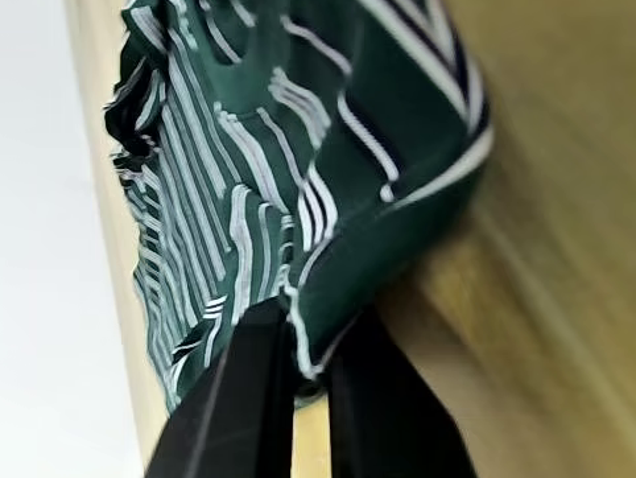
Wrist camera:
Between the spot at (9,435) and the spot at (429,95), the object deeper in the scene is the spot at (9,435).
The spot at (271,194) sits one hundred thirty-three millimetres from the camera.
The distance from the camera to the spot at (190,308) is two hundred forty-four millimetres.
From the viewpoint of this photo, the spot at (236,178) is one hundred sixty millimetres away.
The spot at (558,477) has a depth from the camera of seventy millimetres.
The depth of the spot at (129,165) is two hundred ninety-eight millimetres.
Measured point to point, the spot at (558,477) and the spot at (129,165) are three hundred nine millimetres apart.
